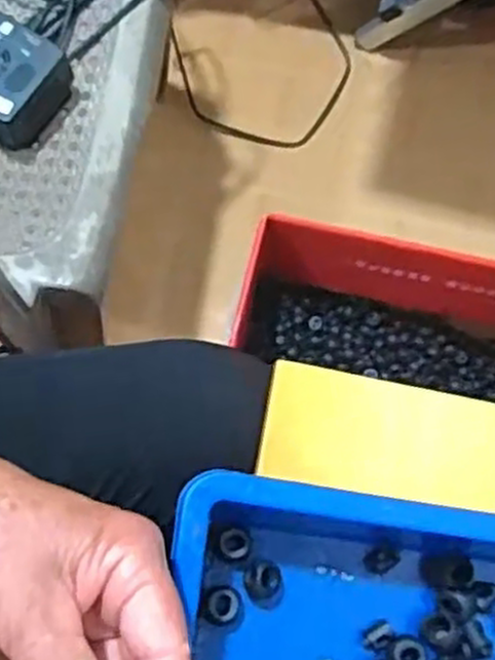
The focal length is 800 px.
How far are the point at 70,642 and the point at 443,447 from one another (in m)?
0.223

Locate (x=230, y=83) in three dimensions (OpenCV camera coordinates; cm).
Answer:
(-2.3, -30.9, 103.4)

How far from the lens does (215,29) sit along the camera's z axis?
3.461 feet

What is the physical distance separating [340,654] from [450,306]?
1.751ft

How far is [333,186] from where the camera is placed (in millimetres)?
1000

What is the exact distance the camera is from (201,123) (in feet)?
3.246

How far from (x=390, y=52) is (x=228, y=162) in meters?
0.268

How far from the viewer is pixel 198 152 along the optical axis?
0.979m

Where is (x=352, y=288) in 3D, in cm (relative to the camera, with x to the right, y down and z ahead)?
(10.4, -4.0, 83.3)

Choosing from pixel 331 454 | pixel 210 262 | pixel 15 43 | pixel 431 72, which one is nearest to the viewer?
pixel 331 454

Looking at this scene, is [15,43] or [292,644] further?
[15,43]

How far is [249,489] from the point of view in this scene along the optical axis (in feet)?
1.080

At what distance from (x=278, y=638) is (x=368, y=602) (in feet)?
0.146

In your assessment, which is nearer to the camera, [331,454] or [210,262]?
[331,454]

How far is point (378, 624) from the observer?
369mm

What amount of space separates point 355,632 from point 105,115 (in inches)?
17.87

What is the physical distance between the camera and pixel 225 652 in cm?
36.4

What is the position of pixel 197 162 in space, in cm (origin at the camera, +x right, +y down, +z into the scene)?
(-6.1, -20.0, 97.6)

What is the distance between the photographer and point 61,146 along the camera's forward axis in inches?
25.32

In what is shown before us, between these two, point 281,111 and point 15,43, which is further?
point 281,111

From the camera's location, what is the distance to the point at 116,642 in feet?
0.961

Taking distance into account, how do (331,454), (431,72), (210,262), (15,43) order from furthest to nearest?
(431,72)
(210,262)
(15,43)
(331,454)

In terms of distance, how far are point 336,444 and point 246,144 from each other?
668 millimetres
